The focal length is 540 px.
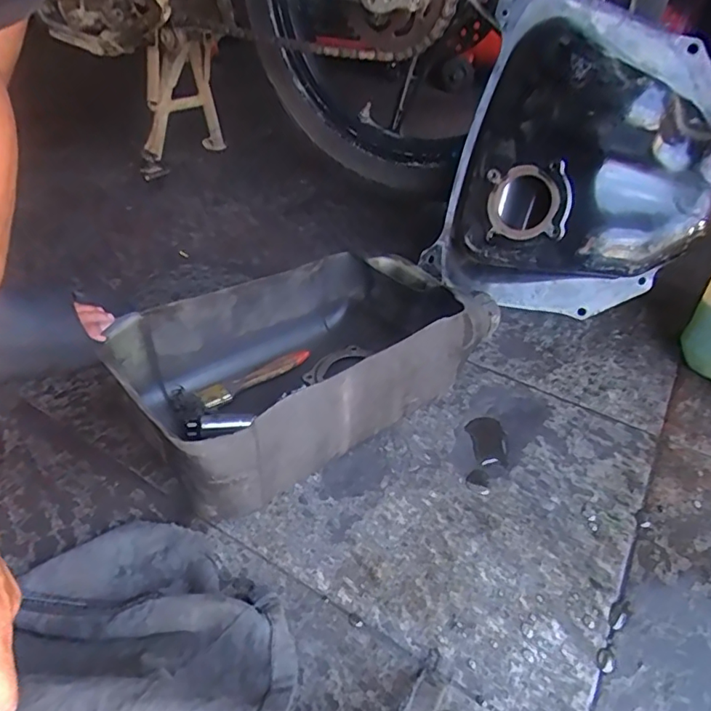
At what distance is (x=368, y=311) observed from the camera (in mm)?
581

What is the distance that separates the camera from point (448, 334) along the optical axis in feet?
1.502

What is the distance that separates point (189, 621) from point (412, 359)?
244 mm

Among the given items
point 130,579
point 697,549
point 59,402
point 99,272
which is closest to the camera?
point 130,579

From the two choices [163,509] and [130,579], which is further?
[163,509]

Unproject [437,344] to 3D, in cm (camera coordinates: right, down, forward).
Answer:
(6.9, -0.9, 45.2)

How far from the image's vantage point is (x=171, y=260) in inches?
28.08

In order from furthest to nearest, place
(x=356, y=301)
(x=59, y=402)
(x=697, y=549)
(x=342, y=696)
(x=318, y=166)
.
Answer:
(x=318, y=166) > (x=356, y=301) > (x=59, y=402) > (x=697, y=549) > (x=342, y=696)

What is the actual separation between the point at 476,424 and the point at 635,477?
0.456ft

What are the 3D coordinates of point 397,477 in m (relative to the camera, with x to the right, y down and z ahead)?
(0.035, 0.102, 0.447)

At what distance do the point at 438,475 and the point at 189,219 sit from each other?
57.8cm

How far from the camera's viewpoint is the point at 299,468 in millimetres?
401

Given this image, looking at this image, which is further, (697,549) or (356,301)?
(356,301)

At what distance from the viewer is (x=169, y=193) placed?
0.883m

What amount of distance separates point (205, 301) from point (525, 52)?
1.312 feet

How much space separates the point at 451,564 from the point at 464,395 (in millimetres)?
184

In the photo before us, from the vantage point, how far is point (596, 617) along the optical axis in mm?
362

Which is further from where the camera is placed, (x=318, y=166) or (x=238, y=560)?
(x=318, y=166)

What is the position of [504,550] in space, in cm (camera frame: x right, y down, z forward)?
(11.1, 14.5, 39.9)

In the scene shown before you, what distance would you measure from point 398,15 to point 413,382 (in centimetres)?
46.2

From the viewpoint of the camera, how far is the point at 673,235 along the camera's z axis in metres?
0.529

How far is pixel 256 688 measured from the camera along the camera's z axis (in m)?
0.292

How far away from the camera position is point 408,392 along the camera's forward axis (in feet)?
1.483
